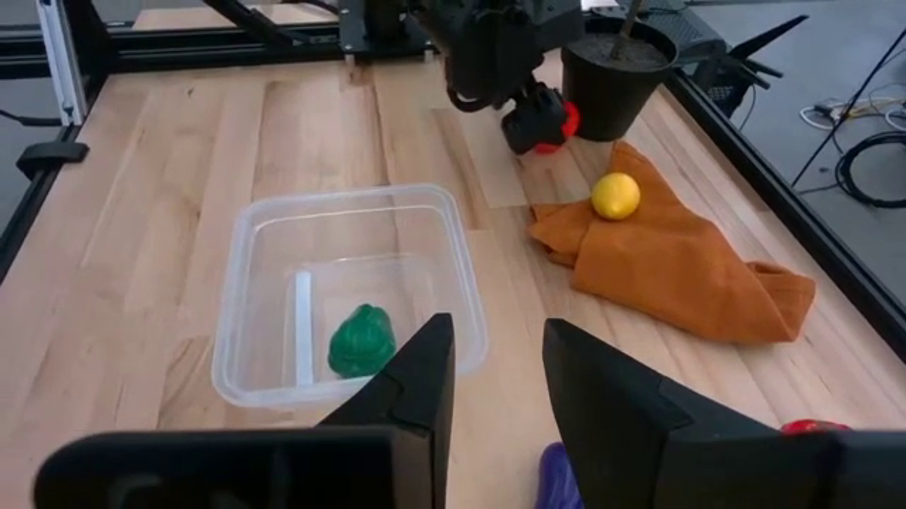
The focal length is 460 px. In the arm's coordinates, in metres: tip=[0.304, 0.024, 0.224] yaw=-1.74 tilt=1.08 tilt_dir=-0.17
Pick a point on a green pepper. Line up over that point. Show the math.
Green pepper: pixel (363, 344)
Going straight down, the gripper lands: below the image
Error right in the image ≈ -0.068 m
Error up in the image ≈ 0.103 m
Image right, in the arm's axes = (cos(yaw), sin(yaw)) = (cos(-1.74), sin(-1.74)) = (-0.168, -0.986)
Image up, in the arm's axes = (-sin(yaw), cos(yaw)) = (0.986, -0.168)
Move = error right · image right + error up · image up = -0.068 · (-0.168, -0.986) + 0.103 · (0.986, -0.168) = (0.113, 0.050) m
Target = tip + move = (0.304, 0.024) + (0.113, 0.050) = (0.417, 0.074) m
Length of the move = √(0.113² + 0.050²) = 0.124 m
Already lined up (within 0.02 m)? 0.124 ≥ 0.02, so no
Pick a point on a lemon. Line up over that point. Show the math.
Lemon: pixel (615, 192)
Going straight down, the gripper lands: below the image
Error right in the image ≈ 0.143 m
Error up in the image ≈ 0.274 m
Image right, in the arm's axes = (cos(yaw), sin(yaw)) = (cos(-1.74), sin(-1.74)) = (-0.168, -0.986)
Image up, in the arm's axes = (-sin(yaw), cos(yaw)) = (0.986, -0.168)
Move = error right · image right + error up · image up = 0.143 · (-0.168, -0.986) + 0.274 · (0.986, -0.168) = (0.246, -0.187) m
Target = tip + move = (0.304, 0.024) + (0.246, -0.187) = (0.550, -0.163) m
Length of the move = √(0.246² + (-0.187)²) = 0.309 m
Already lined up (within 0.02 m)? 0.309 ≥ 0.02, so no
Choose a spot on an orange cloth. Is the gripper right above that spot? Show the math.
Orange cloth: pixel (653, 260)
Going straight down, the gripper lands: below the image
Error right in the image ≈ 0.159 m
Error up in the image ≈ 0.194 m
Image right, in the arm's axes = (cos(yaw), sin(yaw)) = (cos(-1.74), sin(-1.74)) = (-0.168, -0.986)
Image up, in the arm's axes = (-sin(yaw), cos(yaw)) = (0.986, -0.168)
Move = error right · image right + error up · image up = 0.159 · (-0.168, -0.986) + 0.194 · (0.986, -0.168) = (0.165, -0.189) m
Target = tip + move = (0.304, 0.024) + (0.165, -0.189) = (0.469, -0.165) m
Length of the move = √(0.165² + (-0.189)²) = 0.251 m
Lined up (within 0.02 m)? 0.251 ≥ 0.02, so no
